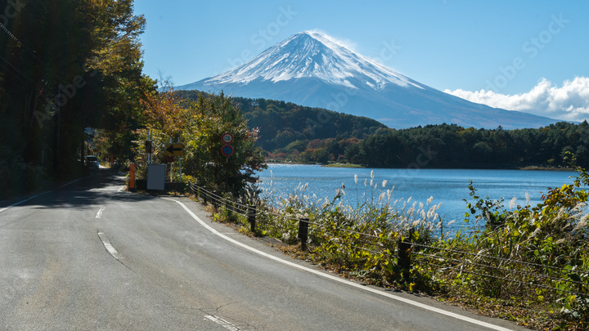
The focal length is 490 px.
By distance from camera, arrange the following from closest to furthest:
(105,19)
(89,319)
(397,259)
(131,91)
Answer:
(89,319)
(397,259)
(105,19)
(131,91)

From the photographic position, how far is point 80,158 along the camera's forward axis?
168 feet

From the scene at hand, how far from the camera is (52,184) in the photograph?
104ft

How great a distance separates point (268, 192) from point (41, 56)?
22.4 meters

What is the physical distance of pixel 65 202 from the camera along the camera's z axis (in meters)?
19.9

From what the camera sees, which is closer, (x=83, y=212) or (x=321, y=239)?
(x=321, y=239)

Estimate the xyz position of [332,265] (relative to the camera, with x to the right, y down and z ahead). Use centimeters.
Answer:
(71, 187, 919)

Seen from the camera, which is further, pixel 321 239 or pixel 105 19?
pixel 105 19

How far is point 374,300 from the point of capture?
680cm

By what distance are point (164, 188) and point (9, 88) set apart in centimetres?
1634

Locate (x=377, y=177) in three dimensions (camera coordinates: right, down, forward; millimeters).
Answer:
(10778, 1608, 63740)

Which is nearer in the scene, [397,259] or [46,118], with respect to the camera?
[397,259]

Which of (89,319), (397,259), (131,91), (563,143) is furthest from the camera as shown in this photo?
(563,143)

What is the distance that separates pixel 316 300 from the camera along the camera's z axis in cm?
660

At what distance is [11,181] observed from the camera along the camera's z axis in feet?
74.3

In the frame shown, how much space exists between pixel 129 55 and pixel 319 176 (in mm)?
42744

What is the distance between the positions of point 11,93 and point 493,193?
37.3 metres

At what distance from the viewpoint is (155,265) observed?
8451mm

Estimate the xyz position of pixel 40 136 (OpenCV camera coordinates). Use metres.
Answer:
(-18.64, -2.09, 36.23)

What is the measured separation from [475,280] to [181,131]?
26225 mm

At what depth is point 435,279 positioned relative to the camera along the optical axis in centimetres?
774

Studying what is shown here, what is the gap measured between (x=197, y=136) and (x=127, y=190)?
7.18 m

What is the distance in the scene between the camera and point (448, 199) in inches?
1418
